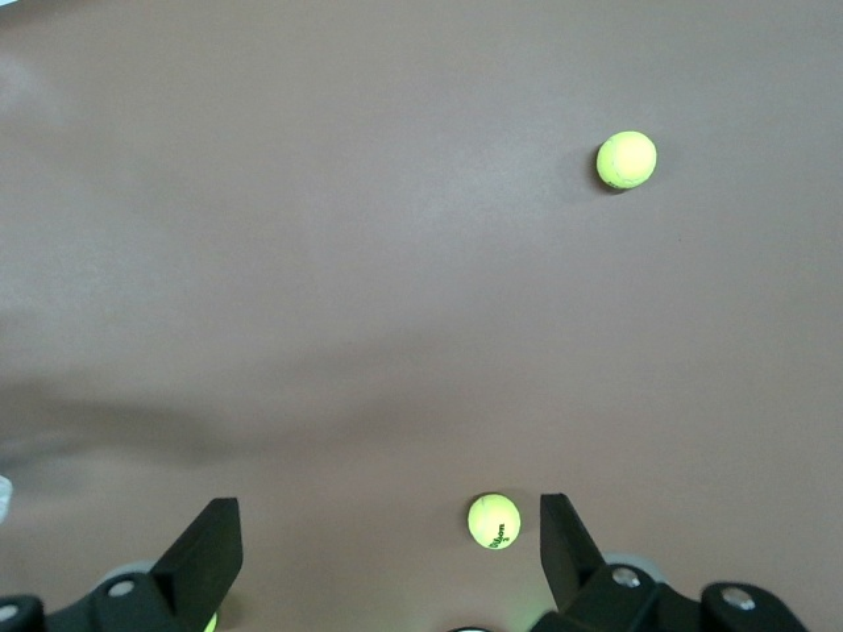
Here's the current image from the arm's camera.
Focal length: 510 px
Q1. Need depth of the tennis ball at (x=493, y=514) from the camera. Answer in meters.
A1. 0.648 m

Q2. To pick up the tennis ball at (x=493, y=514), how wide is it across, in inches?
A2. 2.6 in

